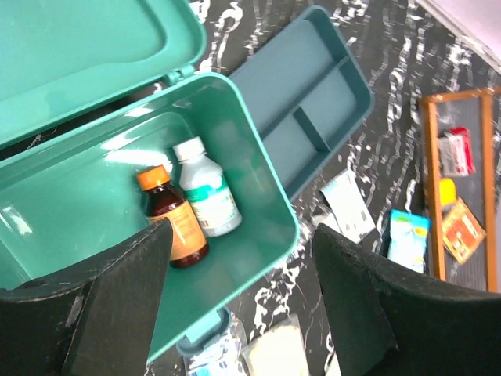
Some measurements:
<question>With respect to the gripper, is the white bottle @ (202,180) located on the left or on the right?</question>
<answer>Left.</answer>
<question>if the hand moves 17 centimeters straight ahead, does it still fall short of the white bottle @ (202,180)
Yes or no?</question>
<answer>No.</answer>
